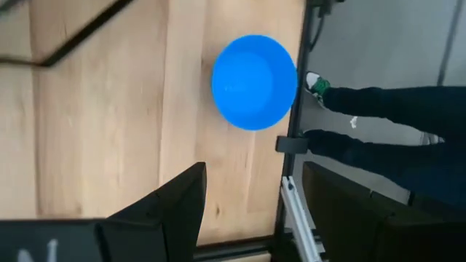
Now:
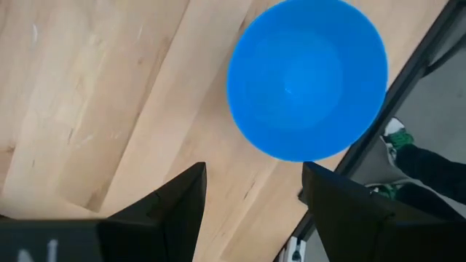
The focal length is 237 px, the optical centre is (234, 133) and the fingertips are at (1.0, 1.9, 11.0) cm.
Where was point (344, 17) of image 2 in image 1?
[260, 42]
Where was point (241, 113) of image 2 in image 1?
[226, 113]
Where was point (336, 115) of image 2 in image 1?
[276, 93]
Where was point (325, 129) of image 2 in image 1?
[274, 103]
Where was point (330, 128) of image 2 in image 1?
[276, 102]
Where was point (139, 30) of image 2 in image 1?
[140, 90]
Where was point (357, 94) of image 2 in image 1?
[281, 78]
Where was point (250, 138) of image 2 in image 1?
[239, 124]
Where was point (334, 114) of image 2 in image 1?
[274, 93]
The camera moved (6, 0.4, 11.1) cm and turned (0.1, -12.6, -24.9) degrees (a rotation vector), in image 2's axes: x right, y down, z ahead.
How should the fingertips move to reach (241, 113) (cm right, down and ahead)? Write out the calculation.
In image 1: (226, 113)
Lens distortion: small
Corrected for the turn = (226, 113) rotated by (-0.1, 12.6, 24.9) degrees = (286, 123)
Parallax in x = 286 - 241 = 45 px
Pixels from centre = 286 - 234 = 52 px
Depth = (focal length * move right - pixels from centre * move ahead) / parallax = (237 * 6 - 52 * 11.1) / 45 = (1422 - 577.2) / 45 = 844.8 / 45 = 18.8 cm
Right of the camera = (x - centre x) * depth / focal length = (241 - 234) * 18.8 / 237 = 0.6 cm
Down from the camera = (y - centre y) * depth / focal length = (113 - 133) * 18.8 / 237 = -1.6 cm
From the fingertips = (right, down, depth) - fingertips = (0.6, -1.6, 18.8) - (1.0, 1.9, 11.0) = (-0.4, -3.5, 7.8) cm
Between the fingers? no
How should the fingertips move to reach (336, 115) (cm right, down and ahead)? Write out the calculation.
In image 1: (276, 93)
Lens distortion: small, but the shift is too small to rely on once the turn is undone
Depth ~ 20.2 cm
Right of the camera = (x - centre x) * depth / focal length = (336 - 234) * 20.2 / 237 = 8.7 cm
Down from the camera = (y - centre y) * depth / focal length = (115 - 133) * 20.2 / 237 = -1.5 cm
From the fingertips = (right, down, depth) - fingertips = (8.7, -1.5, 20.2) - (1.0, 1.9, 11.0) = (7.7, -3.4, 9.2) cm
Between the fingers? no
